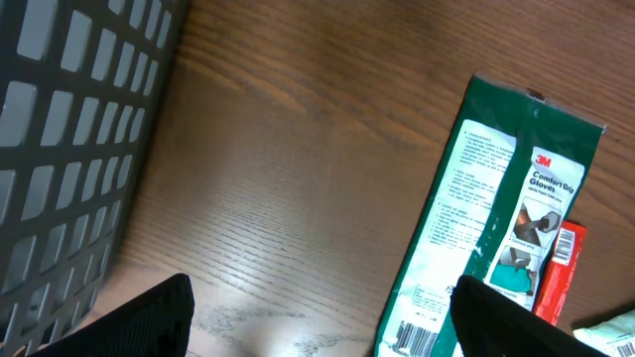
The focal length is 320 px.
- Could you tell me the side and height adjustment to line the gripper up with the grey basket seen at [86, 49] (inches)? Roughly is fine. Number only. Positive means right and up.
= [-4, +2]
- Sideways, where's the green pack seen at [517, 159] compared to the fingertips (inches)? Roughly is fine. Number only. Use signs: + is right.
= +7
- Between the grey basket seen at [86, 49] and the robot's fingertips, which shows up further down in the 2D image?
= the robot's fingertips
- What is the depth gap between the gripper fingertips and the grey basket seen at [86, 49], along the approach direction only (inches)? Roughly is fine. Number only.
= 4
